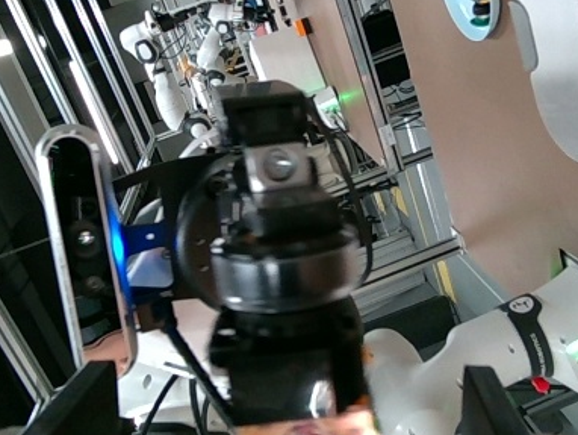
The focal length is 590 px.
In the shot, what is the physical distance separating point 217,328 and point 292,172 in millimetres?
37

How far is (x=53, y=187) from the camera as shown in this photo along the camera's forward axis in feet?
0.738

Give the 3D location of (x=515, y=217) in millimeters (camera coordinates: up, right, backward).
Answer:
(0, 446, -1127)

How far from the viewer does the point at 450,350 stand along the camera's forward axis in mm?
848

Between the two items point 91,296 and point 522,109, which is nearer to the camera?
point 91,296

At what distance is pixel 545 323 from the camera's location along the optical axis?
0.867 meters

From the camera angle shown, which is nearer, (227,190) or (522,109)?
(227,190)

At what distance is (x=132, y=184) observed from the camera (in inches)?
10.15

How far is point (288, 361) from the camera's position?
0.117 meters

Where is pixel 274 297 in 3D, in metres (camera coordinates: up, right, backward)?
(-0.015, -0.003, -0.114)

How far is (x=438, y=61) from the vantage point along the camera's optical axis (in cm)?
121.5

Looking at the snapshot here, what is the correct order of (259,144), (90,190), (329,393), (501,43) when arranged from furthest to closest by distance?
1. (501,43)
2. (90,190)
3. (259,144)
4. (329,393)

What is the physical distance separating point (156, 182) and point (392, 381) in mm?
623

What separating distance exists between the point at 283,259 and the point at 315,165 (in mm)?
36

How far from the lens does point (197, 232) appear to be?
0.793ft

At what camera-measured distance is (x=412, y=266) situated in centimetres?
158.9

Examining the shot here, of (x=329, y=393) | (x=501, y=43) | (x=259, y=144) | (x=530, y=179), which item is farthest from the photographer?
(x=530, y=179)

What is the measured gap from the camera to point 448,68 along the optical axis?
1169 millimetres

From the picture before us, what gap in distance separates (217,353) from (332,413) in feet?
0.084

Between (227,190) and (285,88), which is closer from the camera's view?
(285,88)

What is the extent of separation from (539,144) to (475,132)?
272 millimetres

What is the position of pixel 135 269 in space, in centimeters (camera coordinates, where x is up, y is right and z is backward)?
(-2.1, -6.4, -25.3)

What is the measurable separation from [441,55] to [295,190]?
114.7 centimetres
